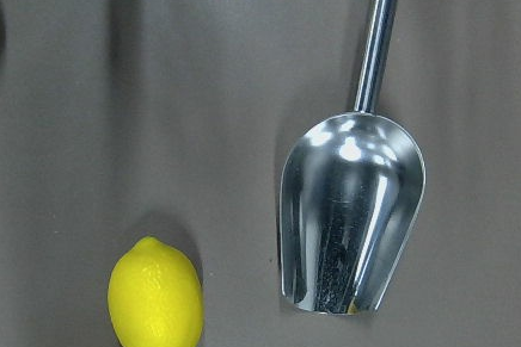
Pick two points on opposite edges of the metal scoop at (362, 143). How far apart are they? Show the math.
Real size ~ 7.9 cm
Endpoints: (313, 127), (424, 164)
Apparent size = sqrt((424 - 313)**2 + (164 - 127)**2) = 117 px
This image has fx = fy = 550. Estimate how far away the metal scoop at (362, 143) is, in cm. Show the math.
Distance from the camera = focal length * real size / apparent size = 550 * 7.9 / 117 = 37.1 cm
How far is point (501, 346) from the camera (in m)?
0.416
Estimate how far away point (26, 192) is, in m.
0.414
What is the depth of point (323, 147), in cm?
37.4
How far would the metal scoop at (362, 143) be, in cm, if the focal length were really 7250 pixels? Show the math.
Distance from the camera = focal length * real size / apparent size = 7250 * 7.9 / 117 = 489.5 cm
